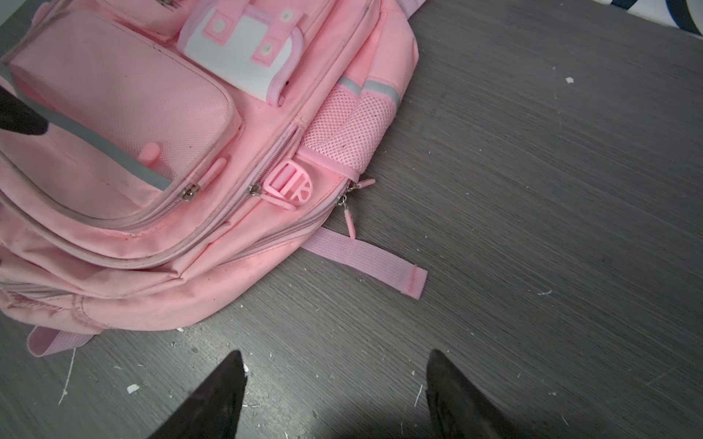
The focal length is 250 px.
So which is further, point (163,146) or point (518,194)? point (518,194)
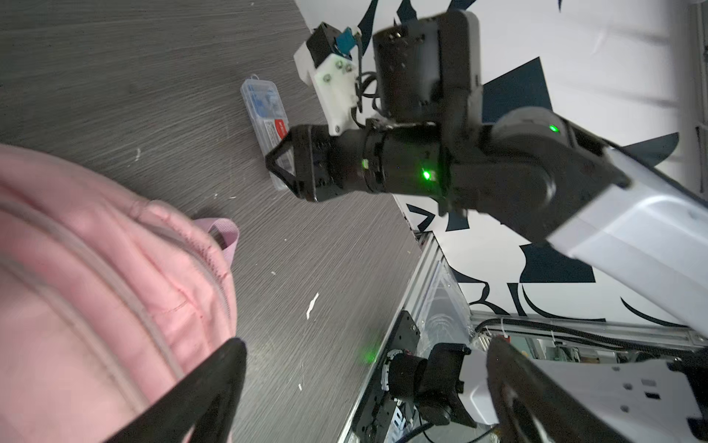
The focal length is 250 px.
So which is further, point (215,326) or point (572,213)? point (215,326)
